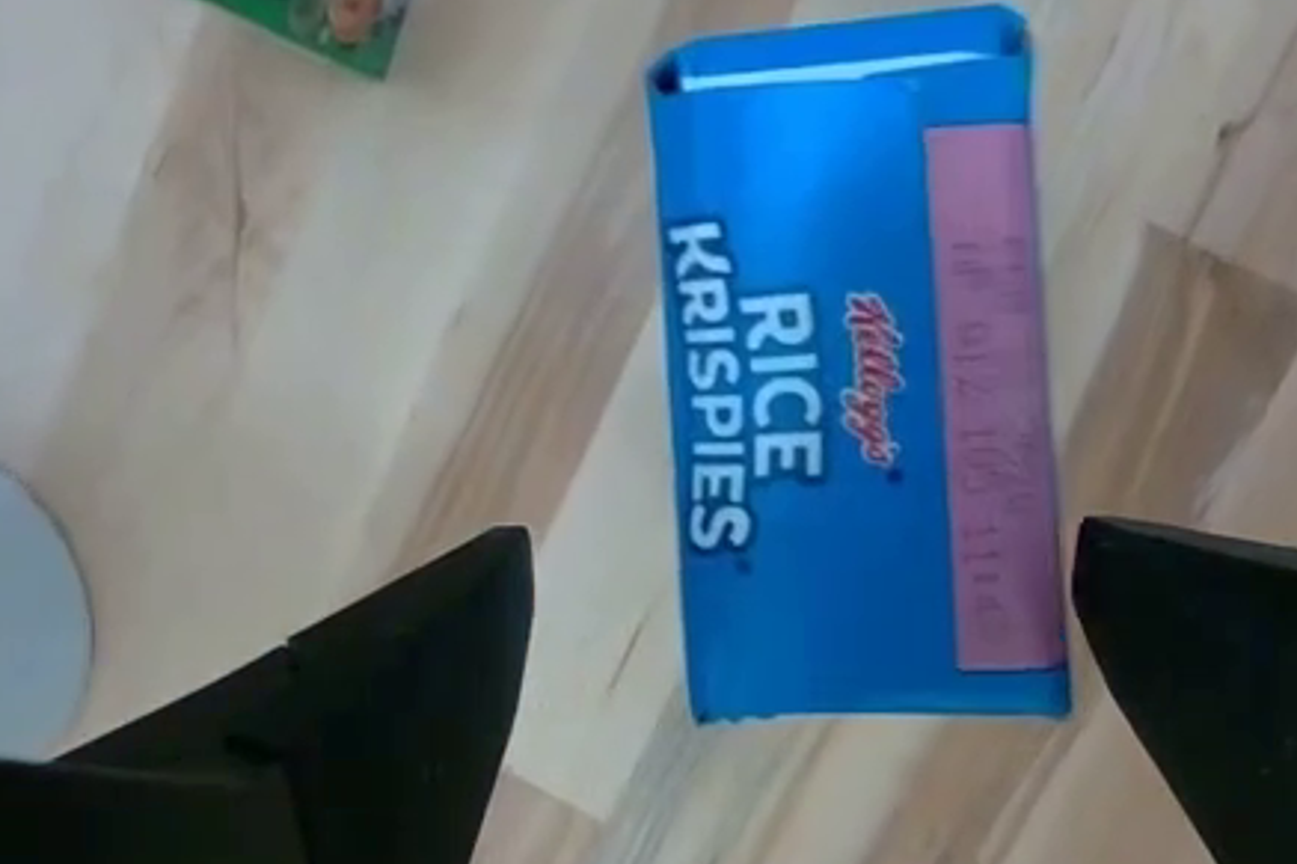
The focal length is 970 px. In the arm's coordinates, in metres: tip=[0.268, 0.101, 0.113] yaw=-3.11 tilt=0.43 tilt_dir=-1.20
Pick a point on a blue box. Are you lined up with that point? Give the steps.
Blue box: pixel (859, 369)
Going straight down, the gripper lands at: (800, 568)
Error right in the picture ≈ 0.007 m
Error up in the picture ≈ 0.022 m
Picture right, in the arm's axes = (cos(yaw), sin(yaw)) = (cos(-3.11), sin(-3.11)) = (-1.000, -0.032)
Picture up, in the arm's axes = (-sin(yaw), cos(yaw)) = (0.032, -1.000)
Move = error right · picture right + error up · picture up = 0.007 · (-1.000, -0.032) + 0.022 · (0.032, -1.000) = (-0.006, -0.022) m
New position = tip + move = (0.268, 0.101) + (-0.006, -0.022) = (0.262, 0.079) m
Length of the move = √((-0.006)² + (-0.022)²) = 0.023 m
Lined up (within 0.02 m)? 0.023 ≥ 0.02, so no
